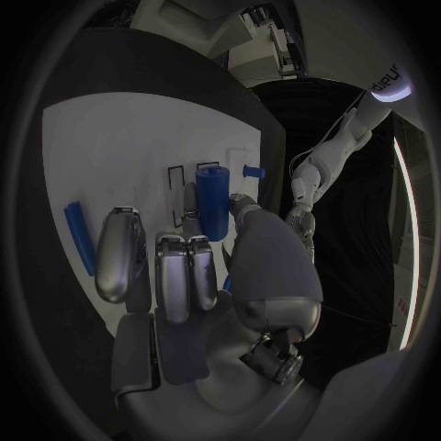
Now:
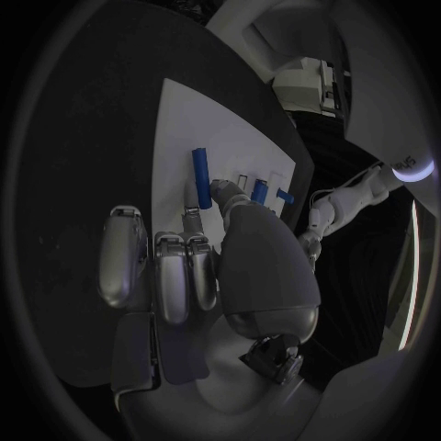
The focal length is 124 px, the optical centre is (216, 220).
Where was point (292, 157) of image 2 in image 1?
[255, 126]
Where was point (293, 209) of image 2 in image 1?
[272, 186]
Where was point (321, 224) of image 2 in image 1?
[307, 193]
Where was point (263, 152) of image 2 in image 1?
[207, 128]
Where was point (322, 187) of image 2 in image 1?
[299, 152]
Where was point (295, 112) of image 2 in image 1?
[256, 87]
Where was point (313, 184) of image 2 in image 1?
[288, 151]
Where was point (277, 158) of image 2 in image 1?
[231, 130]
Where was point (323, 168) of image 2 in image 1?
[296, 132]
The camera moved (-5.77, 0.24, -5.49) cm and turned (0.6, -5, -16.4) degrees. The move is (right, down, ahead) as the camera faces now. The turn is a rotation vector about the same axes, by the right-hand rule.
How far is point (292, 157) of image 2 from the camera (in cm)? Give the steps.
Same point in image 1: (255, 126)
Lens distortion: too large to triangulate
Depth ≈ 29.8 cm
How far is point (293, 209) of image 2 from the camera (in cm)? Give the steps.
Same point in image 1: (272, 186)
Lens distortion: too large to triangulate
Depth ≈ 46.4 cm
